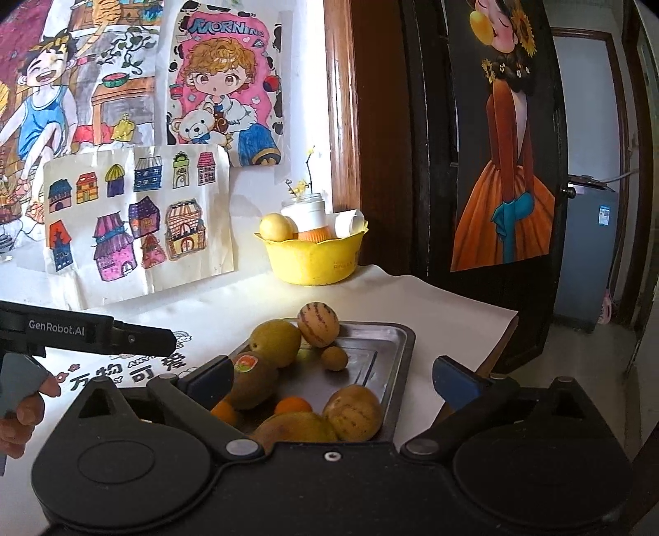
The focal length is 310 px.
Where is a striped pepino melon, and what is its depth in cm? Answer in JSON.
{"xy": [319, 326], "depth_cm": 35.7}
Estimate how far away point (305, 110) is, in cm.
63.5
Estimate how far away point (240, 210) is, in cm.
60.3
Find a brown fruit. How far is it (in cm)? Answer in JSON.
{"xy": [255, 374], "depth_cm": 26.8}
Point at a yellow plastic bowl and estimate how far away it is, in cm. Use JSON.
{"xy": [296, 261], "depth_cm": 53.6}
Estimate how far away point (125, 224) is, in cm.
43.4
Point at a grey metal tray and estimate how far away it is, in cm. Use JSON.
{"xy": [378, 350], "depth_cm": 35.9}
